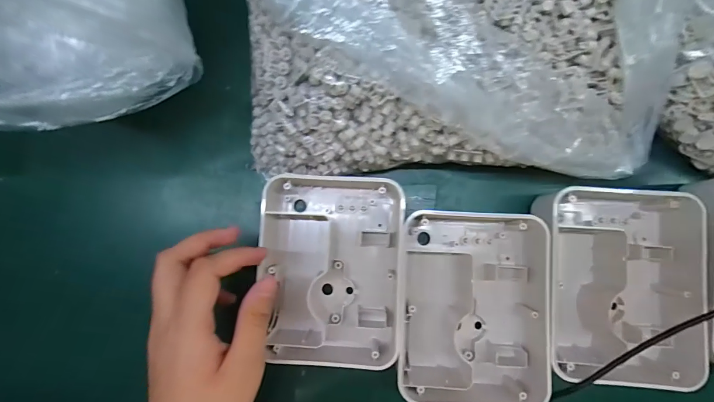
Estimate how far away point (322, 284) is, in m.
0.25
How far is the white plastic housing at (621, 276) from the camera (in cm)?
25.6
